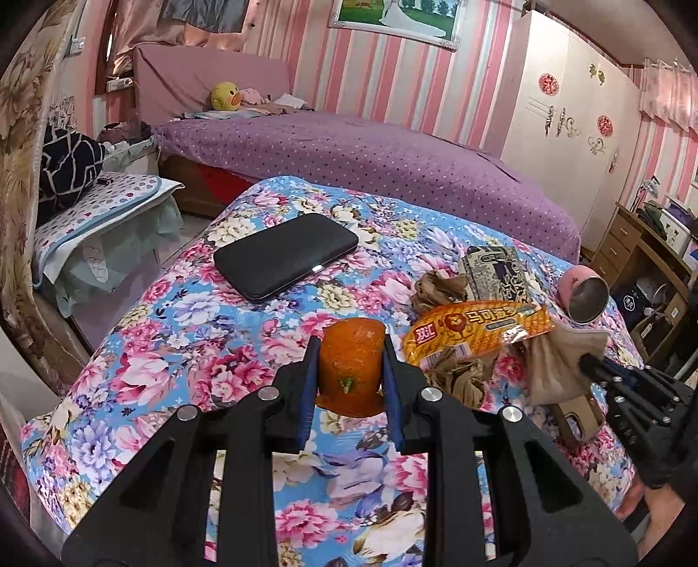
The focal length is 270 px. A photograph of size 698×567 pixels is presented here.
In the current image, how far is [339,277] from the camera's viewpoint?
10.63 inches

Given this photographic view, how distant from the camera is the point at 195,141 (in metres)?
0.937

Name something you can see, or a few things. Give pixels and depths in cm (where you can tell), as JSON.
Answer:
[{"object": "white wardrobe", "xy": [566, 108]}, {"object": "black tablet", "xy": [285, 257], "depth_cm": 25.8}, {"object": "table", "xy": [182, 330], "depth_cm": 17.9}, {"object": "purple bed", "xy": [370, 152], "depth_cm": 91.2}, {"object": "orange wrapper", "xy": [474, 330], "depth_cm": 20.0}, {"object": "orange peel", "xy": [351, 365], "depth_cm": 9.7}]

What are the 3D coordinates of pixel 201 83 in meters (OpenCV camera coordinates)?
(-0.946, -1.250, 1.203)

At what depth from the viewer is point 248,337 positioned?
19.1 centimetres

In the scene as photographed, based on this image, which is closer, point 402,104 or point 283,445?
point 283,445

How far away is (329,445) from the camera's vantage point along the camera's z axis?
0.142 meters

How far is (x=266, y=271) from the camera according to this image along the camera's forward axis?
23.9 cm

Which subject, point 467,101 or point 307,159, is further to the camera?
point 467,101

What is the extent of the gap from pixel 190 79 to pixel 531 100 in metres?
2.548

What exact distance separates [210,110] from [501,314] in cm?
191.9

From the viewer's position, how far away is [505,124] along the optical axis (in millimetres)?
1814

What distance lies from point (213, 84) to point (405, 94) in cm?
183.9

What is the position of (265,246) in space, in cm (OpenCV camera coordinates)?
(-8.5, -3.2, 26.5)

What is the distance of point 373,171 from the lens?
899 mm

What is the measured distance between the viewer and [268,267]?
0.244 metres

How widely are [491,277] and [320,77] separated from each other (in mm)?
2956

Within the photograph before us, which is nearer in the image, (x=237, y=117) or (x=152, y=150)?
(x=152, y=150)
